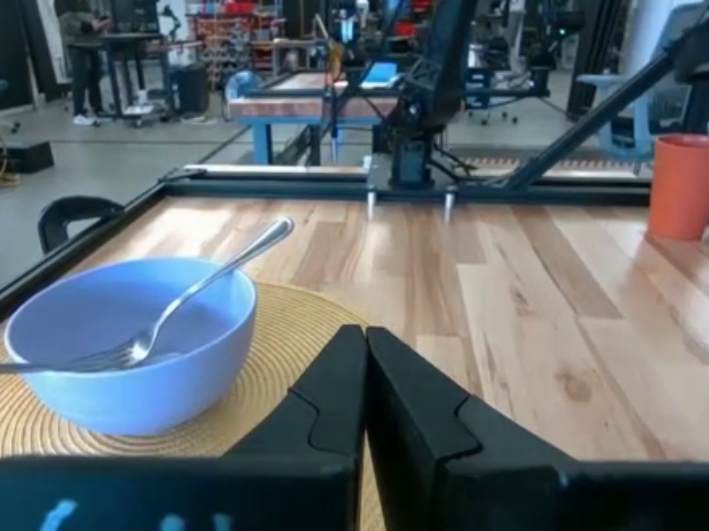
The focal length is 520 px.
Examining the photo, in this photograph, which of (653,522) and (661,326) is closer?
(653,522)

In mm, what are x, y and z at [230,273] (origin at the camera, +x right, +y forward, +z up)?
(-96, 396, -6)

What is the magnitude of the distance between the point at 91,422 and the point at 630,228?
67.3 centimetres

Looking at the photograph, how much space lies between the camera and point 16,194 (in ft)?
12.71

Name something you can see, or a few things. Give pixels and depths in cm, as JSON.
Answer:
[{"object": "orange plastic cup", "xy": [692, 183], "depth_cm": 63.2}, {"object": "fork", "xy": [147, 341], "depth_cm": 37.3}]

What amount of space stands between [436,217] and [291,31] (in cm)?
448.7

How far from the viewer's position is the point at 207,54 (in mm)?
4865

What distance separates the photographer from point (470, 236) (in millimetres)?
679

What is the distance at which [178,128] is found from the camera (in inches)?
197.01

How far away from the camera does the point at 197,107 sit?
5.10 meters

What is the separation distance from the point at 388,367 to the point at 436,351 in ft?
1.20

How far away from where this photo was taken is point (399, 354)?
0.09 metres

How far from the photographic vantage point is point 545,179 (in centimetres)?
82.9

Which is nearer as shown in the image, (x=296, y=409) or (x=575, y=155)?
(x=296, y=409)

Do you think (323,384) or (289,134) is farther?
(289,134)

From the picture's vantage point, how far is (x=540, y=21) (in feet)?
12.71

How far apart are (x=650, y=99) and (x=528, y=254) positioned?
309 mm

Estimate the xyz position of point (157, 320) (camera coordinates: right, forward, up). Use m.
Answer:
(-0.147, 0.380, -0.041)
